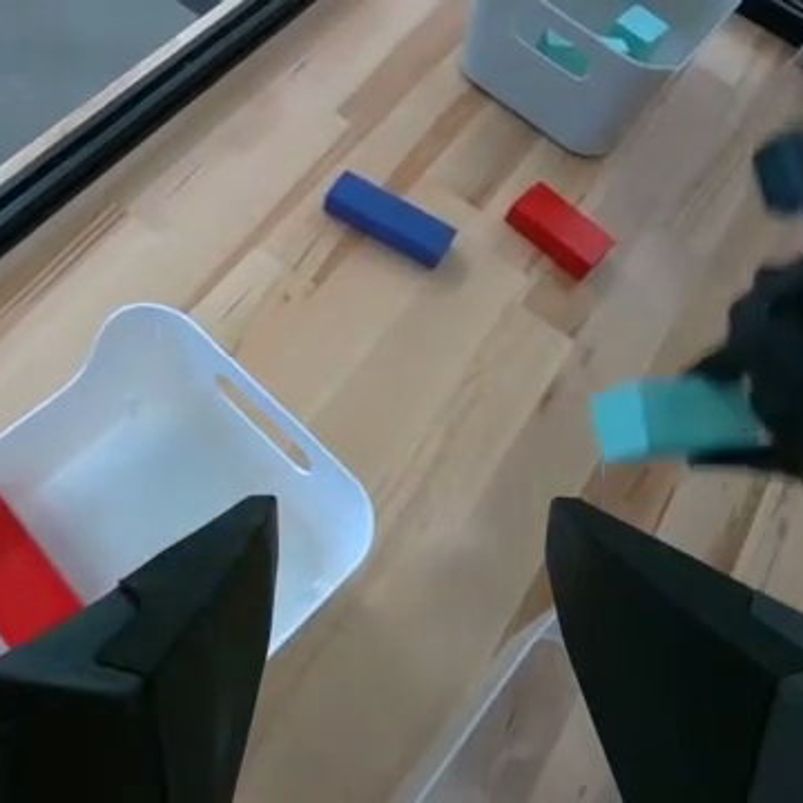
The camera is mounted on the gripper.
If one sentence says the red block located at (x=25, y=598) is not left of centre and another says the red block located at (x=25, y=598) is not right of centre, which sentence is wrong, the second or the first?

The first

After mirroring the image left-to-right, would the blue bar block located at (x=387, y=219) sit to the left or right of the red block located at (x=25, y=598)?

Left

Is a left pan the correct fix for the white bin located at (x=581, y=108) being off-centre?

No

